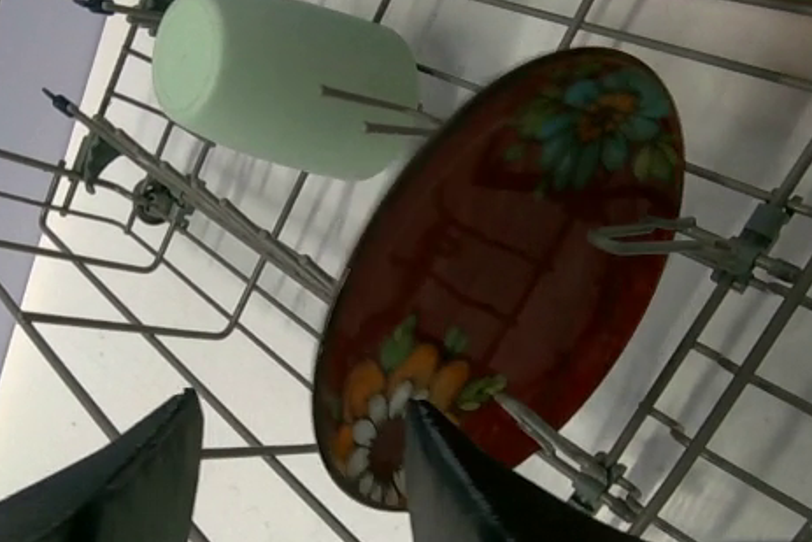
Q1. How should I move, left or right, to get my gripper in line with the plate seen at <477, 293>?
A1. right

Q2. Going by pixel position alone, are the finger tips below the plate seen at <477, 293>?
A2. yes

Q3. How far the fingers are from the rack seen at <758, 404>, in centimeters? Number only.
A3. 21.0

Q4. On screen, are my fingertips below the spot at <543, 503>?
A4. no

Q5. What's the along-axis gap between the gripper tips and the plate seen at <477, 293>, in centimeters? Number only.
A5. 7.3

